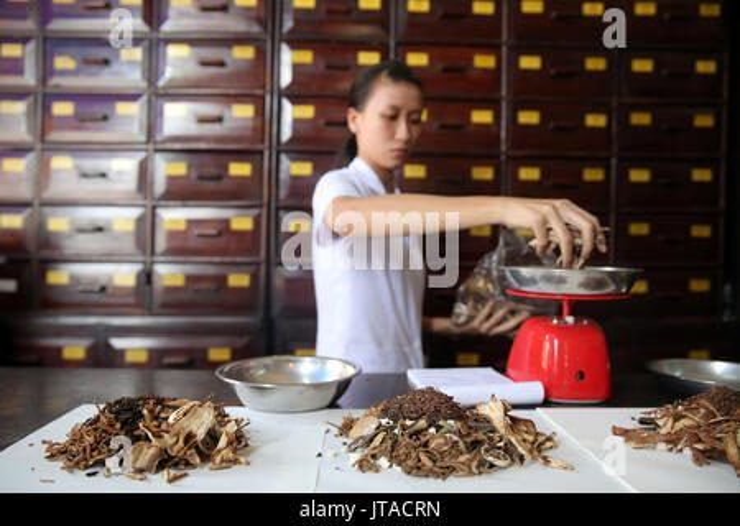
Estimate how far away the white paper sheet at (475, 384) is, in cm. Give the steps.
Edge pixels: (408, 384), (544, 387)
Physical size: about 28.1 cm
Apparent size = sqrt((544 - 408)^2 + (387 - 384)^2) = 136 px
Focal length: about 560 px
Depth = focal length * physical size / apparent size = 560 * 28.1 / 136 = 115.7 cm
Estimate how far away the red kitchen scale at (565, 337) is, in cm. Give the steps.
Edge pixels: (501, 272), (639, 272)
Physical size: about 29.3 cm
Apparent size = 639 - 501 = 138 px
Depth = focal length * physical size / apparent size = 560 * 29.3 / 138 = 118.9 cm
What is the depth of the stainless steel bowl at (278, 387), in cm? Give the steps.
Edge pixels: (215, 373), (358, 373)
Physical size: about 28.9 cm
Apparent size = 358 - 215 = 143 px
Depth = focal length * physical size / apparent size = 560 * 28.9 / 143 = 113.2 cm
